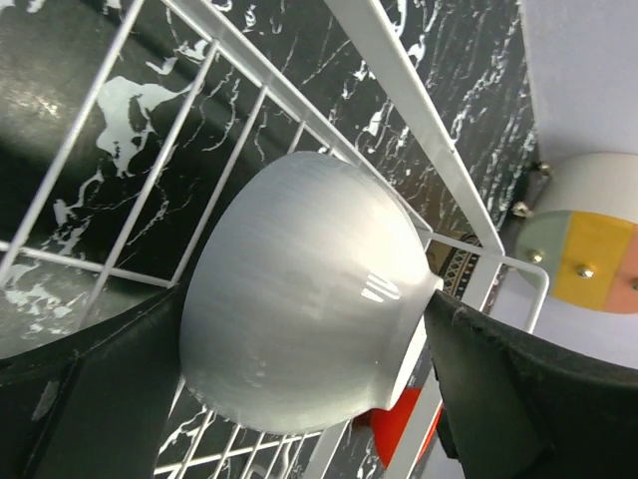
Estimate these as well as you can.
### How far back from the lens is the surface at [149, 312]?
10.9 cm

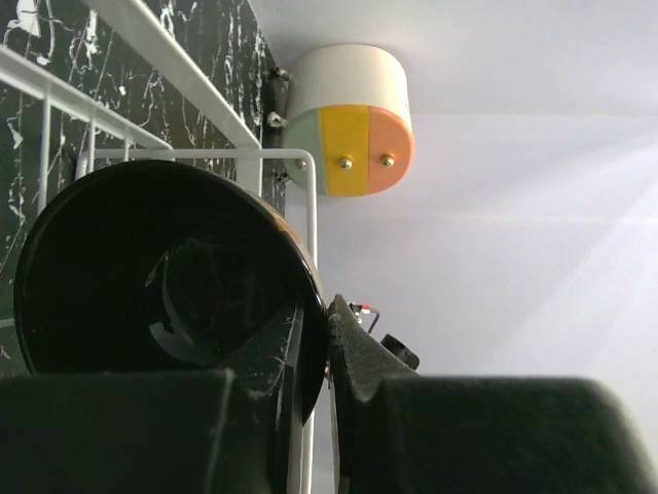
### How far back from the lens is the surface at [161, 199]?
14.8 cm

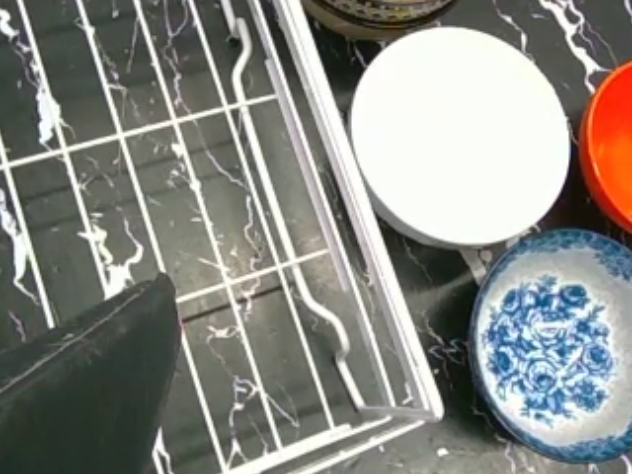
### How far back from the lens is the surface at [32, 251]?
40.8 cm

